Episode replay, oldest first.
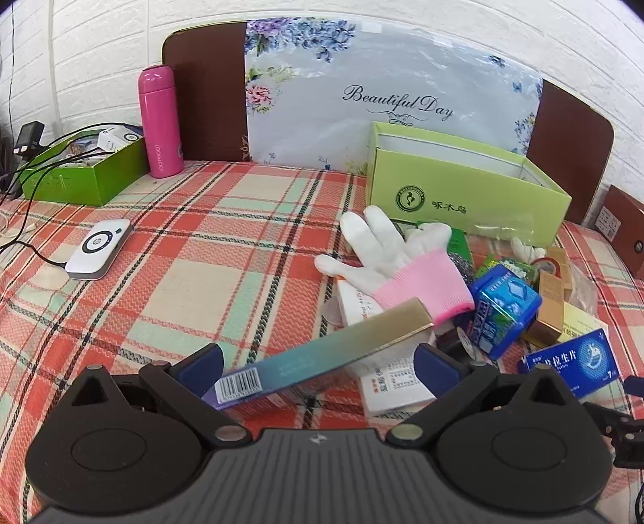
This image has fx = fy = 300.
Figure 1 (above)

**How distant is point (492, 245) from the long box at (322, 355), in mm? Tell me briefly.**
It's about 303 millimetres.

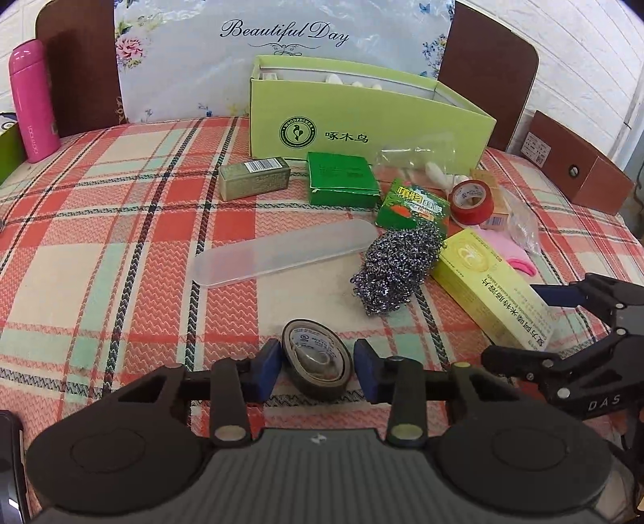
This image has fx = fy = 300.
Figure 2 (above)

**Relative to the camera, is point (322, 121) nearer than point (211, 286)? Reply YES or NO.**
NO

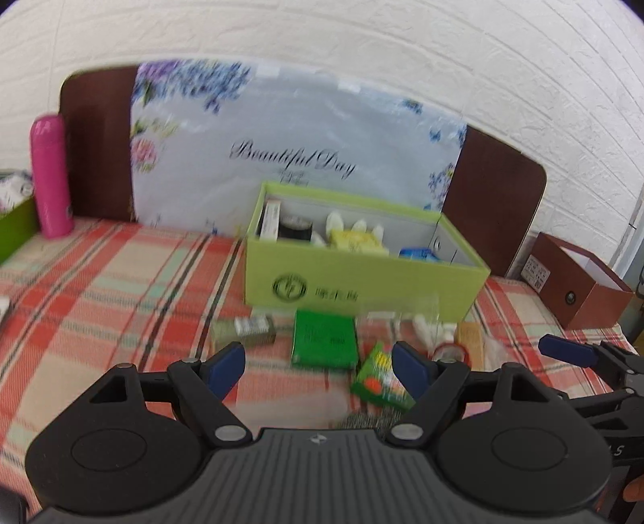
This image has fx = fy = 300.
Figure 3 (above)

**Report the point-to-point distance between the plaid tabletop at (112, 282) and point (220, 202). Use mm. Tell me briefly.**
Straight line: 193 millimetres.

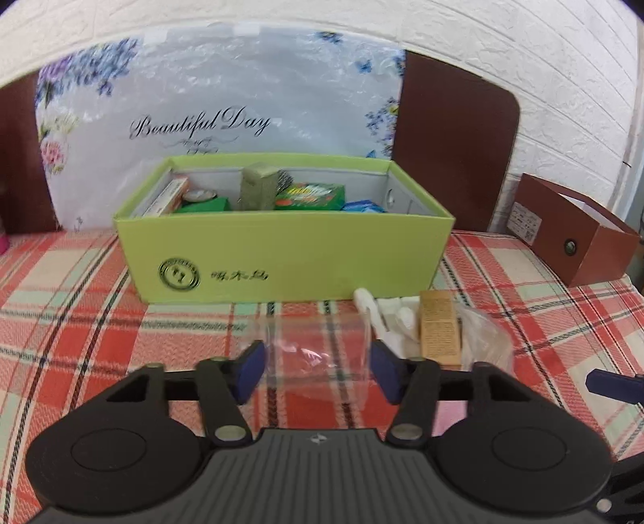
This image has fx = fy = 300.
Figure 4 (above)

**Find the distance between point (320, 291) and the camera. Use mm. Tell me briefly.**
About 259 millimetres.

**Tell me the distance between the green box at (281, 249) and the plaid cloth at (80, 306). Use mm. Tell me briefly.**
That's roughly 206 millimetres.

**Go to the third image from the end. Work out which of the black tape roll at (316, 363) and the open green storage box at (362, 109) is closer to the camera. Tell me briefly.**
The black tape roll.

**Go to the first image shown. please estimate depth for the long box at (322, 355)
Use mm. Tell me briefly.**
The depth is 162 millimetres.

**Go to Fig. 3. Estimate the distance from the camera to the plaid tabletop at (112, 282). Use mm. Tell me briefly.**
It's 295 millimetres away.

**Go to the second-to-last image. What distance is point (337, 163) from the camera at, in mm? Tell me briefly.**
Around 391 millimetres.

